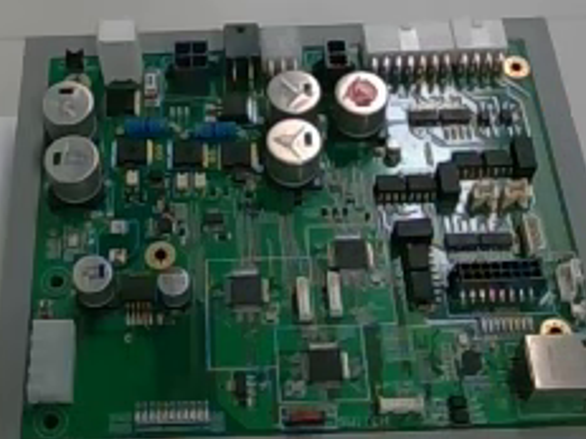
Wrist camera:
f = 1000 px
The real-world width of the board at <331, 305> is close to 6.7 inches.
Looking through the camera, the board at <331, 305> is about 12.1 inches away.
